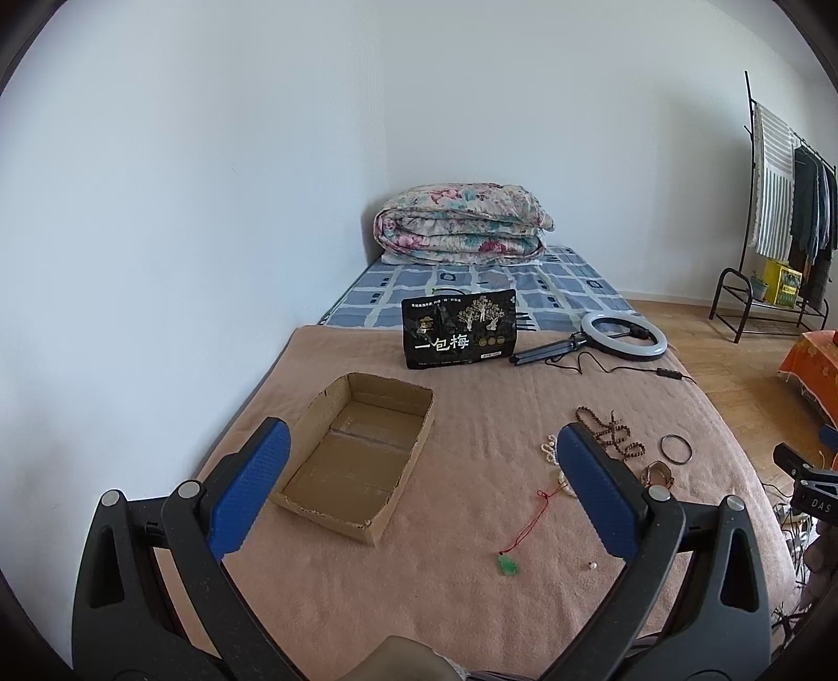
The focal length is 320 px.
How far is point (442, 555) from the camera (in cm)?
31.6
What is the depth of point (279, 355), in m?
0.713
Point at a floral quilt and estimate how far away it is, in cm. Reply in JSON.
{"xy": [484, 223], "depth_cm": 124.7}
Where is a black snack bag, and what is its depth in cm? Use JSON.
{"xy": [452, 327], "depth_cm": 64.6}
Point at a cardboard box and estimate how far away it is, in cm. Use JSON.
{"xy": [356, 445], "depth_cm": 47.3}
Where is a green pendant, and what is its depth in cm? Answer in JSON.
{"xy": [507, 566], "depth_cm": 29.3}
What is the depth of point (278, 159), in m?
0.629
